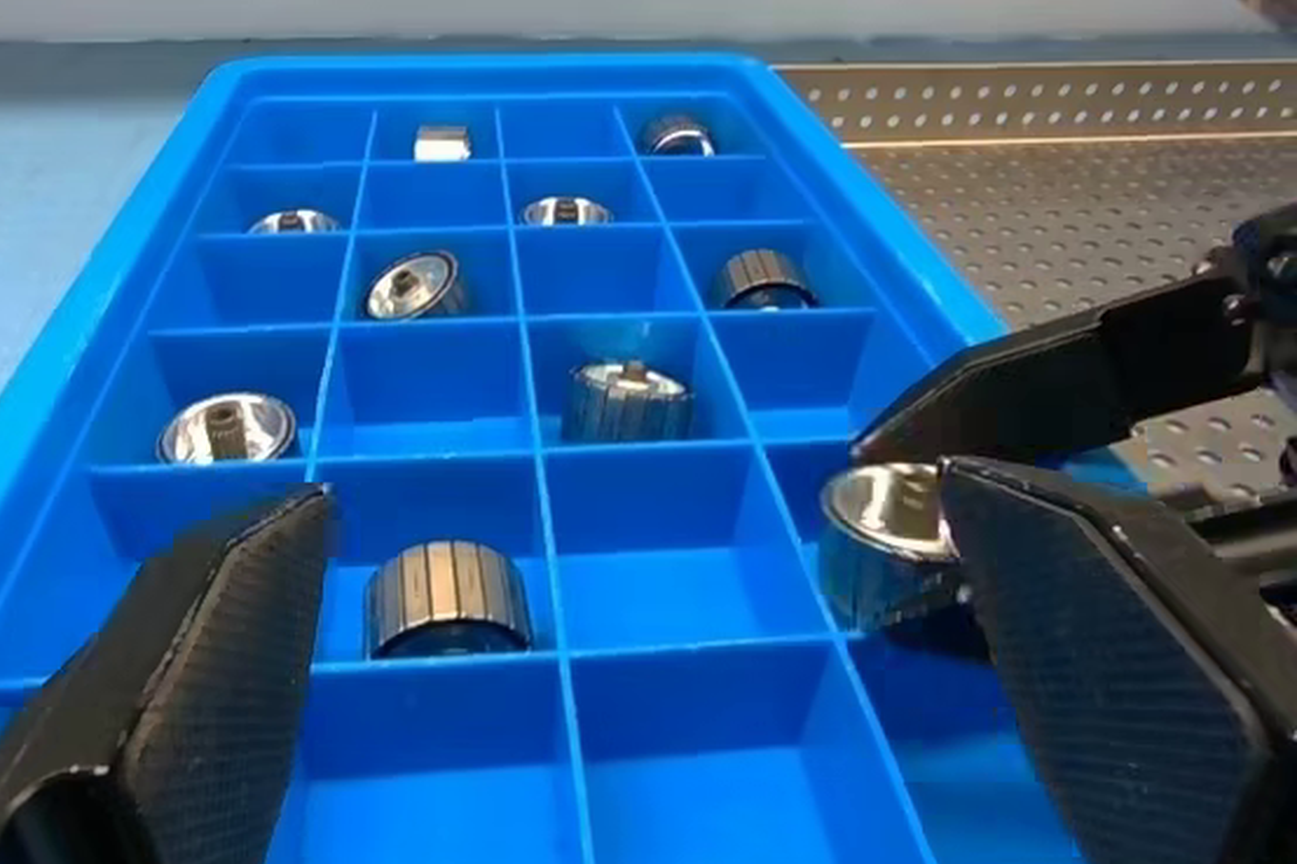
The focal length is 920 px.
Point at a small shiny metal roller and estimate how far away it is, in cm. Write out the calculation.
Pixel: (445, 598)
Endpoints: (366, 602), (523, 594)
Size in pixels = sqrt((523 - 366)**2 + (602 - 594)**2) = 157 px
Physical size ~ 3.2 cm
Distance = focal length * physical size / size in pixels = 920 * 3.2 / 157 = 18.8 cm
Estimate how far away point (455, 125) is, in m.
0.38
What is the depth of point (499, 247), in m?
0.30
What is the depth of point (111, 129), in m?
0.46
